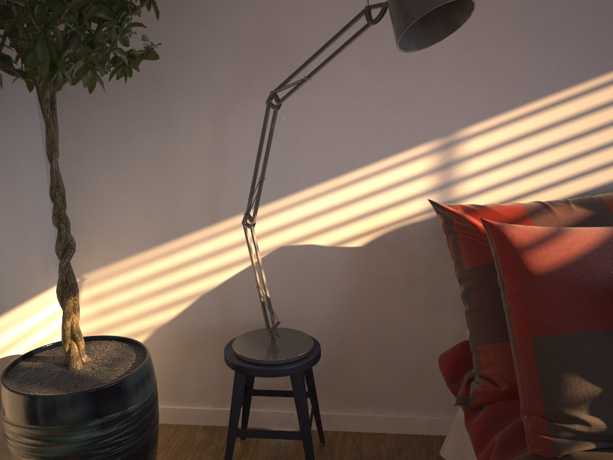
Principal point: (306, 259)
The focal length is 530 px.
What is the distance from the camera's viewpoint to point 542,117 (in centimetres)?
182

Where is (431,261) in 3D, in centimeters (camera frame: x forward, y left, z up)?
(198, -47, -1)

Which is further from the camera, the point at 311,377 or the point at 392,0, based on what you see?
the point at 311,377

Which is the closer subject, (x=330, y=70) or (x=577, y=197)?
(x=577, y=197)

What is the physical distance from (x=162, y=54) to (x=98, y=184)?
544 millimetres

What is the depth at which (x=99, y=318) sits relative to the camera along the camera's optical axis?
85.4 inches

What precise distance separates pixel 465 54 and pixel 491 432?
1220 millimetres

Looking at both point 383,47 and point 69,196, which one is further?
point 69,196

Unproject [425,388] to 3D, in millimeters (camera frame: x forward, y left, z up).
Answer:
(2116, -477, -516)

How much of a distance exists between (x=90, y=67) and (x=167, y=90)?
59cm

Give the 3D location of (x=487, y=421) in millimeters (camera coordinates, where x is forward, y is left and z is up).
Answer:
(1505, -514, -460)

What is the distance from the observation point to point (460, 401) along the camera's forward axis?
161 centimetres

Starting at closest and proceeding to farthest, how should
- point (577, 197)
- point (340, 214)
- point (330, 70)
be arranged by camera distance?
point (577, 197), point (330, 70), point (340, 214)

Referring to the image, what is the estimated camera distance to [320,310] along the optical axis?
6.80ft

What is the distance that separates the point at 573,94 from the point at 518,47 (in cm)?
25

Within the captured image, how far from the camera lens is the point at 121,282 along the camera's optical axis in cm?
212

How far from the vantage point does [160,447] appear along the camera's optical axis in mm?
2089

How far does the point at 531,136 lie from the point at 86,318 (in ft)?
6.05

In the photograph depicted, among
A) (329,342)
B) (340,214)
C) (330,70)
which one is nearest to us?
(330,70)

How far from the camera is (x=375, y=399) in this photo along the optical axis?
215cm

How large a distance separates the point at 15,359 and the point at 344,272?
1.14 metres

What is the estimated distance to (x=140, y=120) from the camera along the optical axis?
195cm

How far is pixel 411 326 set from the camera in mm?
2055
